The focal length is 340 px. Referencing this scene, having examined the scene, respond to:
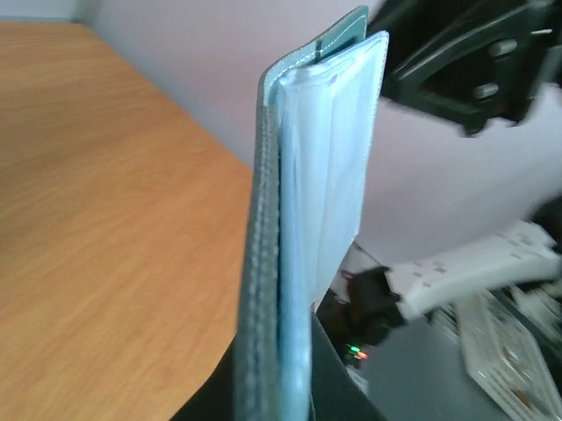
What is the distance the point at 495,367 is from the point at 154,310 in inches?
26.61

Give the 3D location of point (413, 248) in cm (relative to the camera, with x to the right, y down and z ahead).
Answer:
(30.9, 9.3, 78.4)

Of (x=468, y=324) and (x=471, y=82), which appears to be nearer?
(x=471, y=82)

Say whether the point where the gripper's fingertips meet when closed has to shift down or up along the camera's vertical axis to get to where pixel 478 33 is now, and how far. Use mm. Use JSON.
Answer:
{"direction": "up", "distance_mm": 112}

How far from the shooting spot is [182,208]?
21.37 inches

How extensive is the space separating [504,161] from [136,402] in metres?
0.708

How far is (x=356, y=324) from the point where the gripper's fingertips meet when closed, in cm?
40.8

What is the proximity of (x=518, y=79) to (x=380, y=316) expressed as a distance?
342 millimetres

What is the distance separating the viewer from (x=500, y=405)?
2.330 ft

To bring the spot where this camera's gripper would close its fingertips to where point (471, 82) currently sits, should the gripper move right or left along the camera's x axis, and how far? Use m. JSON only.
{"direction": "right", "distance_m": 0.100}

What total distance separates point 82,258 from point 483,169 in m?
0.694

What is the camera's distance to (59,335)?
32.6 centimetres

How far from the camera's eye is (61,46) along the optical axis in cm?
62.2

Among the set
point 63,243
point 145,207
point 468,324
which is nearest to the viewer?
point 63,243

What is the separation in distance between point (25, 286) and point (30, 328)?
0.146 ft

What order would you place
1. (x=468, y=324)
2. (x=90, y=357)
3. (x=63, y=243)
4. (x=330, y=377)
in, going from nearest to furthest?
(x=330, y=377) → (x=90, y=357) → (x=63, y=243) → (x=468, y=324)

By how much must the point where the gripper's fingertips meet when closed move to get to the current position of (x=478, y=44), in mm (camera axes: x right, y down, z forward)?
(91, -109, 60)

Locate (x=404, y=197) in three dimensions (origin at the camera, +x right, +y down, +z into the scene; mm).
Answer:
(270, -22, 733)

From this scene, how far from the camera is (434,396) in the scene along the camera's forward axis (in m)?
0.619

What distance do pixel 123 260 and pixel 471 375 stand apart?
73.0 cm

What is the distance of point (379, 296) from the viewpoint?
45.8cm

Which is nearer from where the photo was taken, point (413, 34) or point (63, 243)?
point (413, 34)

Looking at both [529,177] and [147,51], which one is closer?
[529,177]

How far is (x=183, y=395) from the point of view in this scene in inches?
14.22

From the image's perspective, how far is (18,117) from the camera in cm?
46.1

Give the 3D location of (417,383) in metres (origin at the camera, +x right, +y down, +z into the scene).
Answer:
(0.251, 0.317, 0.614)

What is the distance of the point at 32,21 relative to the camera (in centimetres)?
65.2
